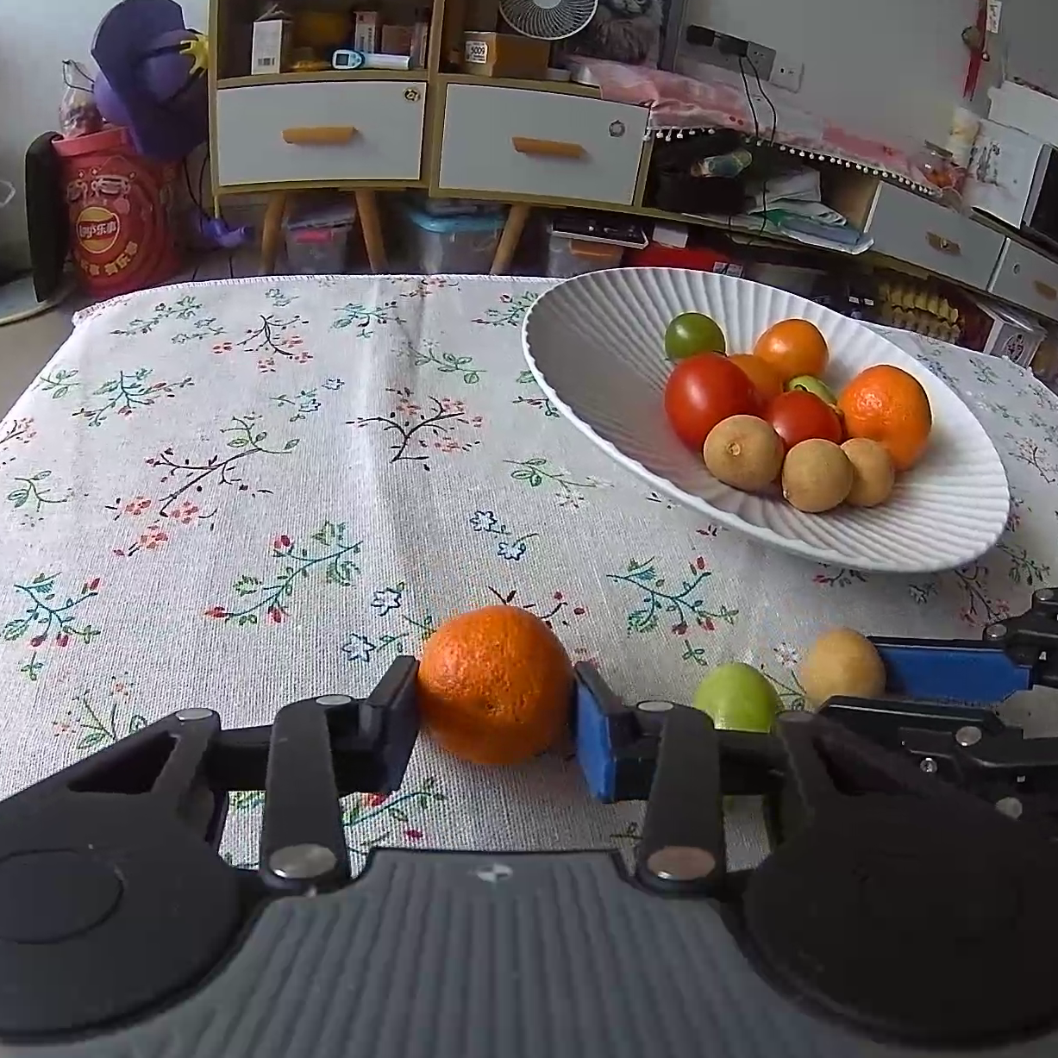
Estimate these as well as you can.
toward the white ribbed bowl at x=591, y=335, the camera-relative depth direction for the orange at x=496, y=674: farther
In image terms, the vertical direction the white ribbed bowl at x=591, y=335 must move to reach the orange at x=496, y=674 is down.
